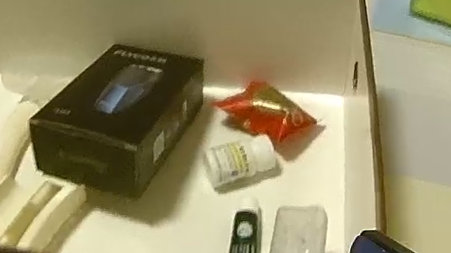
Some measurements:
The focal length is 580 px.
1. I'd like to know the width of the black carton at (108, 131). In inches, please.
3.4 in
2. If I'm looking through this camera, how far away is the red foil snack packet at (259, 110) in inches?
16.8 in
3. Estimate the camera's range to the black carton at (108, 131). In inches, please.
14.2 in
